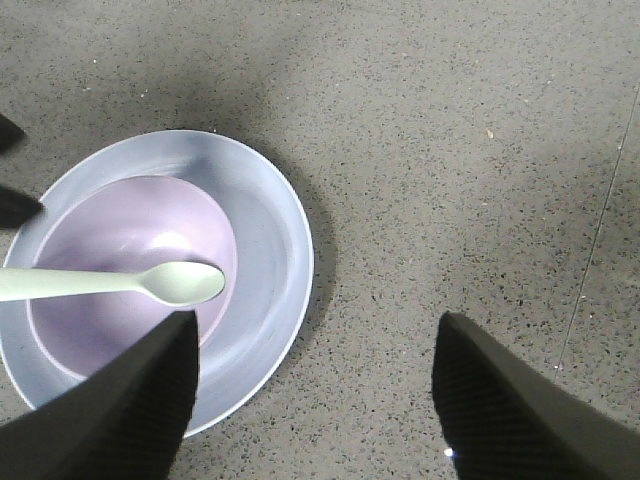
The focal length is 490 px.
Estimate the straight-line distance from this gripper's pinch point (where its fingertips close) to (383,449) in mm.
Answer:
213

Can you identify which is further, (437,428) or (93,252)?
(93,252)

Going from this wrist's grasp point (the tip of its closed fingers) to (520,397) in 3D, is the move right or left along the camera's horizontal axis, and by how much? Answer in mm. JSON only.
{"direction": "right", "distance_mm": 32}

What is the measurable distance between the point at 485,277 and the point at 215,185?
0.688 ft

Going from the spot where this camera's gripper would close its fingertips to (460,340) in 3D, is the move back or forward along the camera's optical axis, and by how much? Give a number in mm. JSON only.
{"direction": "back", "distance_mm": 18}

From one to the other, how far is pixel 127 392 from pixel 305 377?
0.256m

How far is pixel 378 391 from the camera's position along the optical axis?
31.6 centimetres

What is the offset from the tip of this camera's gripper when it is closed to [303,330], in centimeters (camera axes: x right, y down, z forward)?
(-1.2, 4.1, 21.8)

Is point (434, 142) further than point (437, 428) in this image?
Yes

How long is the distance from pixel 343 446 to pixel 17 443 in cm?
26.9

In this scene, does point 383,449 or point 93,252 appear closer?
point 383,449

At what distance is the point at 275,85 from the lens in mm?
434

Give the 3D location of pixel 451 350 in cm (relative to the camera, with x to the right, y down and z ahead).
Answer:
(2.8, 2.7, 10.7)

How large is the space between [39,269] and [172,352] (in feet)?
0.845

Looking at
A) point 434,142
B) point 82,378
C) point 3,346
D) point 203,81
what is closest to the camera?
point 82,378

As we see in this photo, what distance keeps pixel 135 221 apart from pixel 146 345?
0.276m

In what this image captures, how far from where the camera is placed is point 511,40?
42.3 centimetres

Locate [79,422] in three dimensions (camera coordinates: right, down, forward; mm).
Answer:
(-34, 28, 71)

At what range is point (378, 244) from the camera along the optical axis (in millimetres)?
359

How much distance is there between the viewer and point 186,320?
0.108 m

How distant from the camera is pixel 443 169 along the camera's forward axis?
1.242 feet

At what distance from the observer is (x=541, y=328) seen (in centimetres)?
32.2

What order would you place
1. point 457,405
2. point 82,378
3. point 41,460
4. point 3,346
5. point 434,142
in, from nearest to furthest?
point 41,460 < point 457,405 < point 82,378 < point 3,346 < point 434,142

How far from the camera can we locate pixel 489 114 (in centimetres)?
39.5

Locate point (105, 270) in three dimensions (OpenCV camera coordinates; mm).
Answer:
(-151, 31, 351)

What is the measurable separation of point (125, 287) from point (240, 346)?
8.3 cm

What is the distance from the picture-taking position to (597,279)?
331 millimetres
